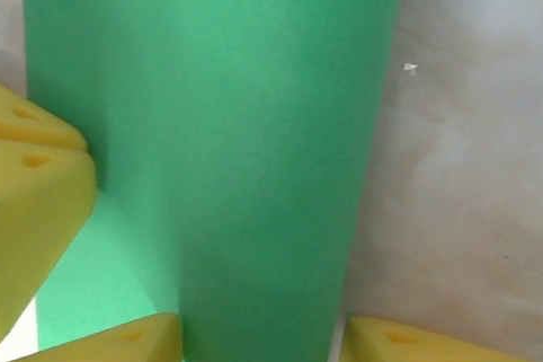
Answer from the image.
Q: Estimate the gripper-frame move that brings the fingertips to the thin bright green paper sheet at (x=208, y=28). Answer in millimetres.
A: left 11, up 60, forward 15
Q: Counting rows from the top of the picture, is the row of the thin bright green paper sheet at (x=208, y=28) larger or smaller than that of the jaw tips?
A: smaller
